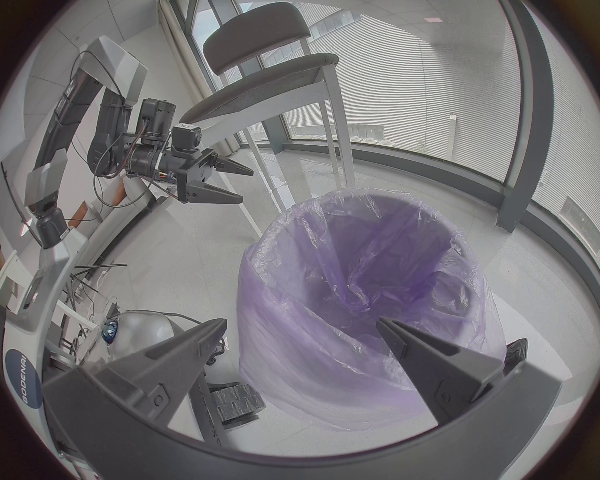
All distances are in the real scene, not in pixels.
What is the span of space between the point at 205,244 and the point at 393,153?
3.070 feet

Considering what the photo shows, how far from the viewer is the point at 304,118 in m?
0.952

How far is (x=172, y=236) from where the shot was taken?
35.37 inches

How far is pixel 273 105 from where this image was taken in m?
0.259

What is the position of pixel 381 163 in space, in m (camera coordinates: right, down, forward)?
(0.381, -0.355, 0.654)

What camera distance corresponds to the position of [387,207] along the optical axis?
19.8 centimetres

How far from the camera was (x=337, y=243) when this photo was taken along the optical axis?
0.243 meters

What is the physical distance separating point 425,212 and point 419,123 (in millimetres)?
608

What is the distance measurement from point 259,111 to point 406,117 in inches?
23.76

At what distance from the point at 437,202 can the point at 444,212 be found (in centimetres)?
5.1

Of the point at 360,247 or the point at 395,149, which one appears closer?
the point at 360,247

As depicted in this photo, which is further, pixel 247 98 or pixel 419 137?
pixel 419 137

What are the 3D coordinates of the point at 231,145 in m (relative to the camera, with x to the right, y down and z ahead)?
(-0.966, -1.366, 2.006)

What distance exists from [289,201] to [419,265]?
570 mm

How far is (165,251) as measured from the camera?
795mm

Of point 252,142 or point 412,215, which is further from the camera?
point 252,142

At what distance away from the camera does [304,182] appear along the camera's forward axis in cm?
75.3

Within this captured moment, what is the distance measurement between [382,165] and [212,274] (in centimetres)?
84.8

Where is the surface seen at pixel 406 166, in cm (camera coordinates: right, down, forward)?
(44.5, -30.9, 56.0)

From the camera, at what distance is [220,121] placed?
0.911 ft

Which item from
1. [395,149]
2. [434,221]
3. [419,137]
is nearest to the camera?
[434,221]

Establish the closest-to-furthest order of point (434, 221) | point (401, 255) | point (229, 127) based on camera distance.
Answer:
point (434, 221), point (401, 255), point (229, 127)

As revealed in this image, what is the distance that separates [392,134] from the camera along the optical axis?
1.900 feet
